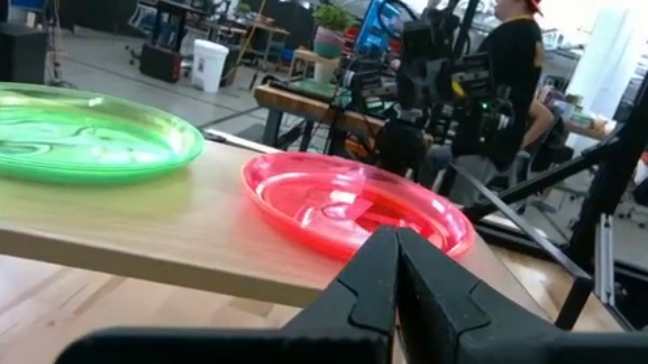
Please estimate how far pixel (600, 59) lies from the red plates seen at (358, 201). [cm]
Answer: ~494.7 cm
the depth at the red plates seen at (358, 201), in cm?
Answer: The camera is 32.4 cm from the red plates seen at (358, 201).
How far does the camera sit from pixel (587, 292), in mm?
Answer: Approximately 205 mm.
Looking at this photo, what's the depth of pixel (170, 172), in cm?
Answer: Looks like 28.2 cm.
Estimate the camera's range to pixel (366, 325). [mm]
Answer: 59 mm from the camera.
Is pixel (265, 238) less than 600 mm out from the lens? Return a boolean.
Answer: true
